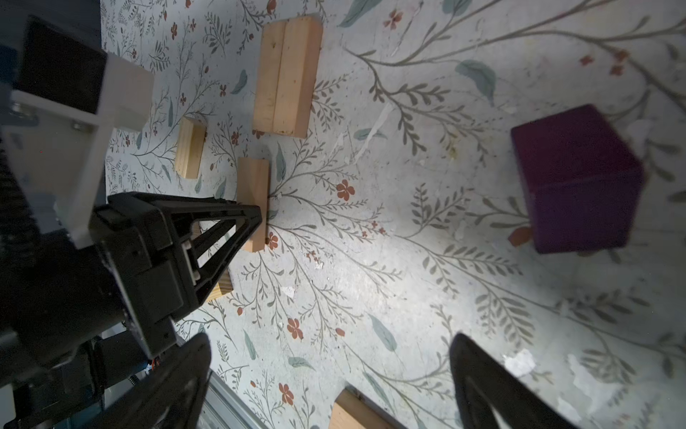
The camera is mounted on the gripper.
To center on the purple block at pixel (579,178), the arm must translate right.
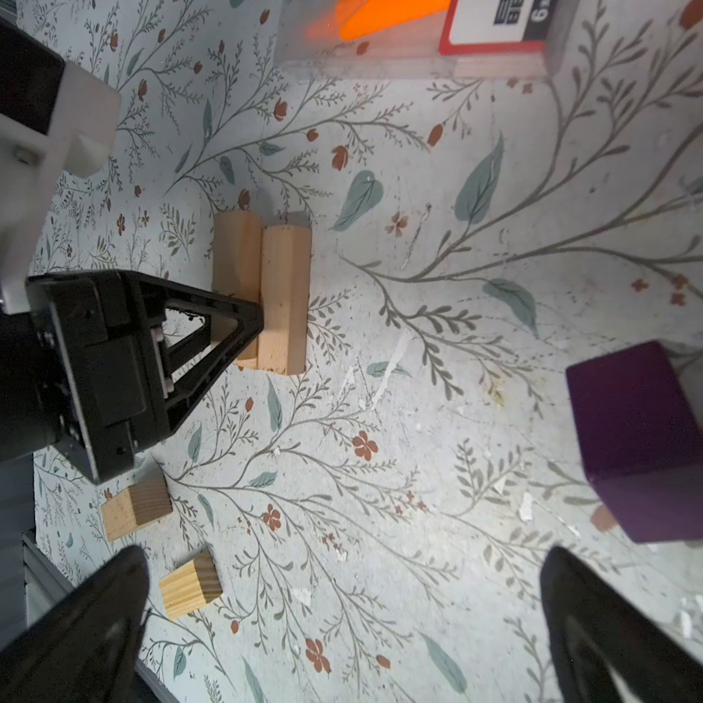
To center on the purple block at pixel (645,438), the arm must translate right.
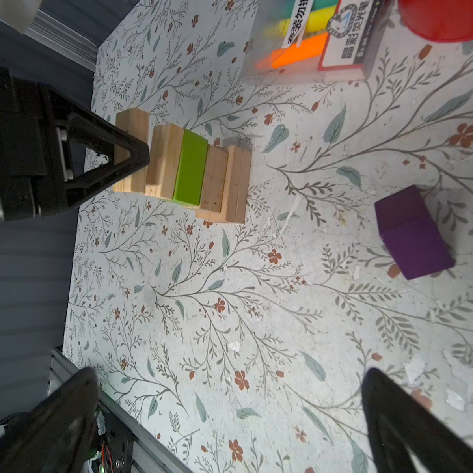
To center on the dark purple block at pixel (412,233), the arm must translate right.
